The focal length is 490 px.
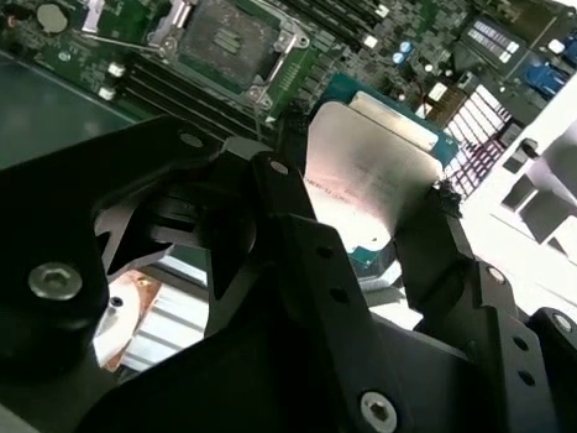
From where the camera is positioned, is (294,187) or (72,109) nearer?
(294,187)

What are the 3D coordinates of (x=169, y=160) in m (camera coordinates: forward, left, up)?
(0.098, 0.023, 0.011)

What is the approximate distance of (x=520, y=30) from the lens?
266 mm

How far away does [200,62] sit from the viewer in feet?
1.204

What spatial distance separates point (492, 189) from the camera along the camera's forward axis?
246 mm

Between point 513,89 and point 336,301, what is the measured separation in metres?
0.233

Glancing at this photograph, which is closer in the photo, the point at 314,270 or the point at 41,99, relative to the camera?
the point at 314,270

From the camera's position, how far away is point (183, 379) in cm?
6.6

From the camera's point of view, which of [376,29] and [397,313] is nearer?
[397,313]

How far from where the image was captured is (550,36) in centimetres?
24.4

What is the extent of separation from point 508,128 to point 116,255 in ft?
0.714

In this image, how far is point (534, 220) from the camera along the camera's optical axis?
1.399 ft

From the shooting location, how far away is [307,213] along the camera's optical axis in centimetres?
9.9

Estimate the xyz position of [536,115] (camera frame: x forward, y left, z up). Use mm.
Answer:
(229, -121, 49)

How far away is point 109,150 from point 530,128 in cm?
20.5

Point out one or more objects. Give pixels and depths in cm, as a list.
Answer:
- cpu (366,178): 14.9 cm
- socket (223,29): 35.5 cm

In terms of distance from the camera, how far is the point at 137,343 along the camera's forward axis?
0.561 meters

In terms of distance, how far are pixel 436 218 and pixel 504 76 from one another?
16.5 cm
